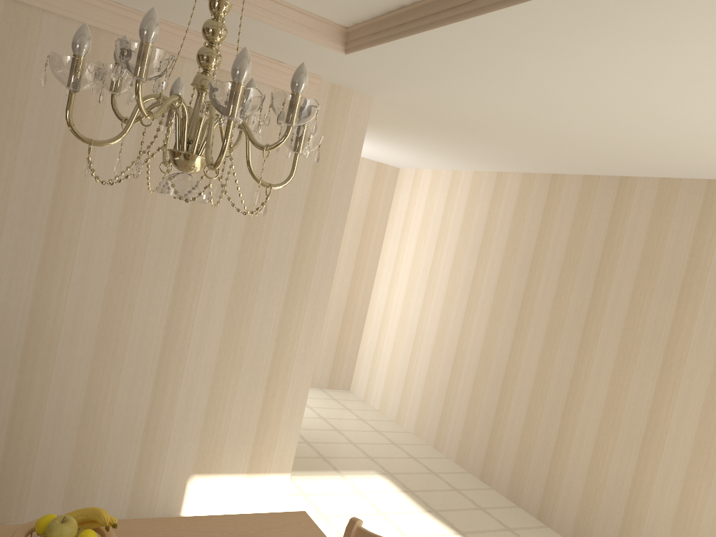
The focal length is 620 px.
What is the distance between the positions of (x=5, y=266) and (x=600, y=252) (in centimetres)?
363

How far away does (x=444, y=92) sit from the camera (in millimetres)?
3109

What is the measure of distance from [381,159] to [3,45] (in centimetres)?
402

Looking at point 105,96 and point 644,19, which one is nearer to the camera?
point 644,19

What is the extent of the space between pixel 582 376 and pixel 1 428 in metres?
3.52

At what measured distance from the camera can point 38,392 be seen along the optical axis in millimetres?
2951

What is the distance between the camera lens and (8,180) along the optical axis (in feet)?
9.03

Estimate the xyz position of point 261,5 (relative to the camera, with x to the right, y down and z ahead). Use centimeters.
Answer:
(-40, -109, 259)

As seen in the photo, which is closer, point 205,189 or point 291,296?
point 205,189

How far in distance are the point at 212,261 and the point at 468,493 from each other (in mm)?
2718

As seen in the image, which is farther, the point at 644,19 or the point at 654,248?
the point at 654,248

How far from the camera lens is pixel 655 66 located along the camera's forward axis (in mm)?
2133

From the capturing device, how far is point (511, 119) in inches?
132

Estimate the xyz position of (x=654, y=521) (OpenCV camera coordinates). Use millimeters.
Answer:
(1774, 1515, 3706)

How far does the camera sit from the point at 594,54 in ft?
7.05

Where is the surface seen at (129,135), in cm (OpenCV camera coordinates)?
(-110, -64, 297)

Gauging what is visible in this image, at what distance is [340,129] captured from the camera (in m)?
3.51

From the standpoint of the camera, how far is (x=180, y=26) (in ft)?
9.70

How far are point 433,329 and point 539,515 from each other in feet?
6.21

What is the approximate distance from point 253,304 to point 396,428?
9.58ft

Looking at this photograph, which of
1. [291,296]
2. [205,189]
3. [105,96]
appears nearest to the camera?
[205,189]

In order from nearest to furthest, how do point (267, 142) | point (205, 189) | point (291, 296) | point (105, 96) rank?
point (205, 189)
point (105, 96)
point (267, 142)
point (291, 296)

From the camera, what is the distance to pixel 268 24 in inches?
104
